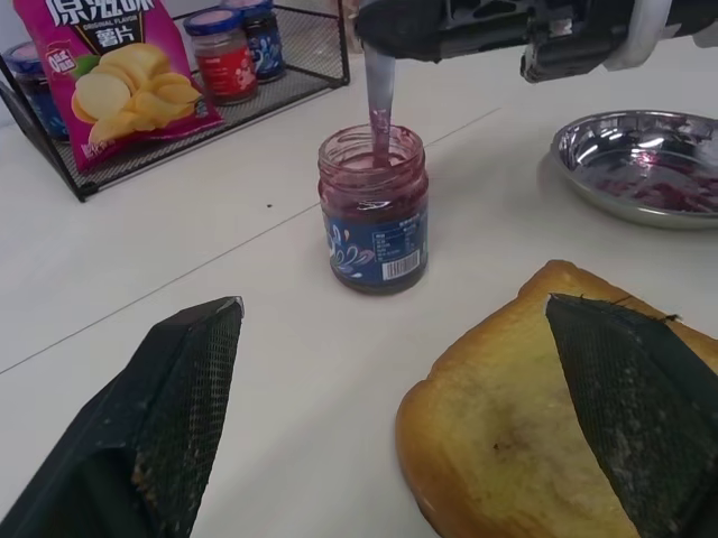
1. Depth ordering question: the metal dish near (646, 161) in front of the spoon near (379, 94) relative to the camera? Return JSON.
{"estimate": false}
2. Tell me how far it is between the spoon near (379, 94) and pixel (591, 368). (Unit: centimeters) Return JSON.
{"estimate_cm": 19}
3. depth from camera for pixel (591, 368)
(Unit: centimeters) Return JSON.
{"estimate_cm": 8}
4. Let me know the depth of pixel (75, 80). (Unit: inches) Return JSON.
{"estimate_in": 14}
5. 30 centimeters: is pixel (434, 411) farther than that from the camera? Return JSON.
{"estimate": false}
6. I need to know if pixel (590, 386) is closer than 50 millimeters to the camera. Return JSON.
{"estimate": false}
